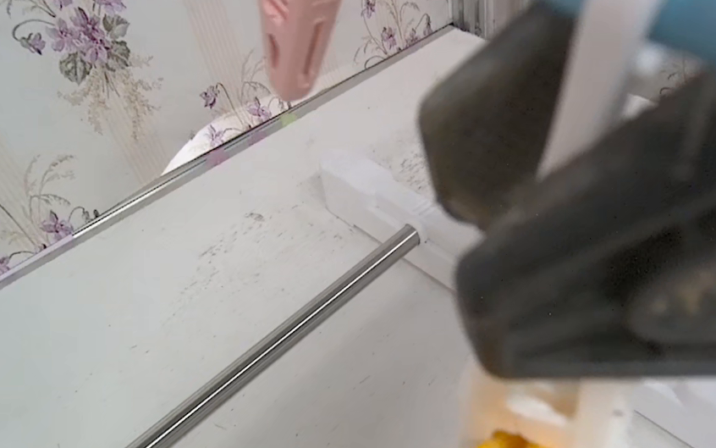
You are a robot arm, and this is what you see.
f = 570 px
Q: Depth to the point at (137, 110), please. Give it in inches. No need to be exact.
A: 23 in
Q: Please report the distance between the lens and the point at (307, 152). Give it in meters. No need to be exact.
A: 0.58 m
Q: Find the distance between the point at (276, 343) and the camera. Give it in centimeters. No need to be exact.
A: 39 cm
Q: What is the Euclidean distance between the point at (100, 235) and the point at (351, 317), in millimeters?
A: 261 mm
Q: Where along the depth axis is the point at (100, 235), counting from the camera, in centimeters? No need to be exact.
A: 54 cm
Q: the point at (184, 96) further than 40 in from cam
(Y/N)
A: N
